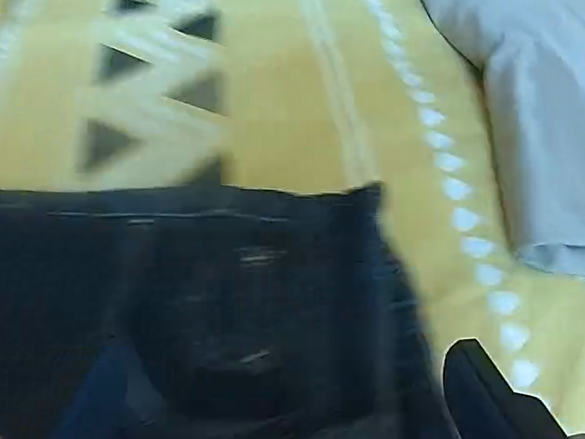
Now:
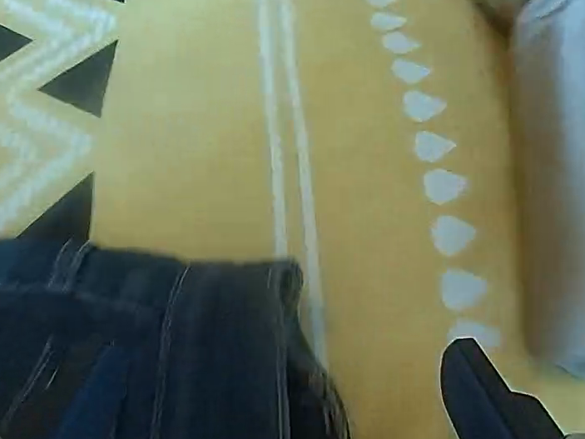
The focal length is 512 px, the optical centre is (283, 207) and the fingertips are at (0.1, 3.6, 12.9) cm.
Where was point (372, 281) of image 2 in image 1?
[414, 213]
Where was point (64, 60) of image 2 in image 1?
[182, 78]
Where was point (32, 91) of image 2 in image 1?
[160, 96]
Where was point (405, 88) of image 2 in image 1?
[419, 106]
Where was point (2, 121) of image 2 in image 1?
[138, 114]
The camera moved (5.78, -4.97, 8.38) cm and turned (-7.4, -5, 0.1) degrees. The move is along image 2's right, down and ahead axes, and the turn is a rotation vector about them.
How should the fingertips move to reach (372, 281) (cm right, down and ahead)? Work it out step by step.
Same point in image 1: (414, 213)
Lens distortion: small
Without the rotation = (414, 213) rotated by (7.4, 5, -0.1) degrees = (464, 146)
Parallax in y = 146 - 281 = -135 px
Pixels from centre = 146 - 207 = -61 px
Depth = (focal length * move down - pixels from centre * move ahead) / parallax = (512 * (-4.97) - (-61) * 8.38) / (-135) = (-2544.64 - (-511.18)) / (-135) = -2033.46 / (-135) = 15.1 cm
Right of the camera = (x - centre x) * depth / focal length = (372 - 283) * 15.1 / 512 = 2.6 cm
Down from the camera = (y - centre y) * depth / focal length = (281 - 207) * 15.1 / 512 = 2.2 cm
From the fingertips = (right, down, depth) - fingertips = (2.6, 2.2, 15.1) - (0.1, 3.6, 12.9) = (2.5, -1.4, 2.2) cm
Would the fingertips close on that exact spot? no
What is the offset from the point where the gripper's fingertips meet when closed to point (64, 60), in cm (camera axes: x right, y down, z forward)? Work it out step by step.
Same point in image 1: (182, 78)
Lens distortion: too large to triangulate
Depth: about 19.6 cm
Right of the camera: about -9.2 cm
Down from the camera: about -6.2 cm
From the fingertips = (right, down, depth) - fingertips = (-9.2, -6.2, 19.6) - (0.1, 3.6, 12.9) = (-9.3, -9.8, 6.7) cm
Would the fingertips close on that exact spot? no
